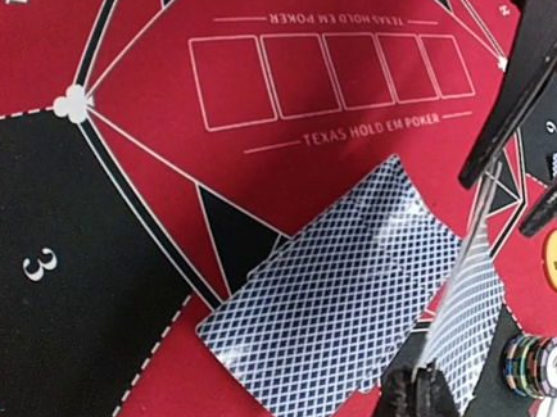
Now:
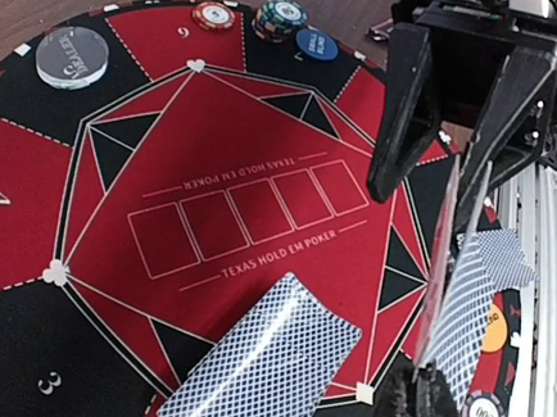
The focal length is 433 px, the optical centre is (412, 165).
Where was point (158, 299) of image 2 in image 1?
[213, 160]
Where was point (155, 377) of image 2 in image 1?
[193, 270]
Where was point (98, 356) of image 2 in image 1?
[115, 230]
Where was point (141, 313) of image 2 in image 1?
[187, 176]
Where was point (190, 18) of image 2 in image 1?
out of view
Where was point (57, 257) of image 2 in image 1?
[78, 82]
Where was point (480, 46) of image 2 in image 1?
moved
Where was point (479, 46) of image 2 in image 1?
moved
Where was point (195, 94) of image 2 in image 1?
out of view
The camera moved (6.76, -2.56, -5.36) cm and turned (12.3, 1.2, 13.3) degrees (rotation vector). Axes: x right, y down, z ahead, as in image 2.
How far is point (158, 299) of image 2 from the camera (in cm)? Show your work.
Match in image 1: (213, 160)
Lens distortion: too large to triangulate
Estimated depth ≈ 21.6 cm
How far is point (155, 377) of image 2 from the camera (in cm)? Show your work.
Match in image 1: (193, 270)
Lens distortion: too large to triangulate
Estimated depth ≈ 19.0 cm
